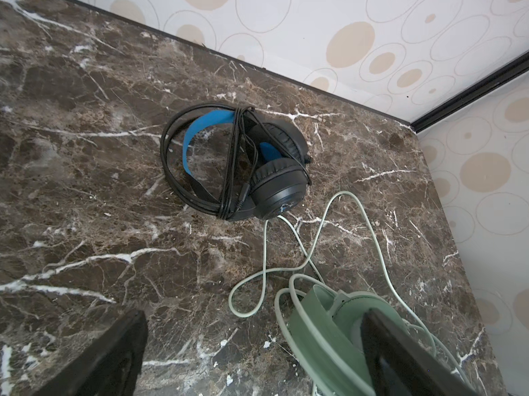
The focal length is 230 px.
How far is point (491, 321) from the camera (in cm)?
59.4
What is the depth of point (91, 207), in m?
0.28
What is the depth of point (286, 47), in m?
0.50
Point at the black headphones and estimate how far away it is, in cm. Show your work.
Pixel: (272, 142)
Edge pixels: (234, 220), (236, 107)
Span in the image = sqrt((236 - 234)**2 + (220 - 107)**2) = 113 px
Physical span ~ 16.6 cm
Depth = focal length * physical span / span in the image = 230 * 16.6 / 113 = 33.8 cm
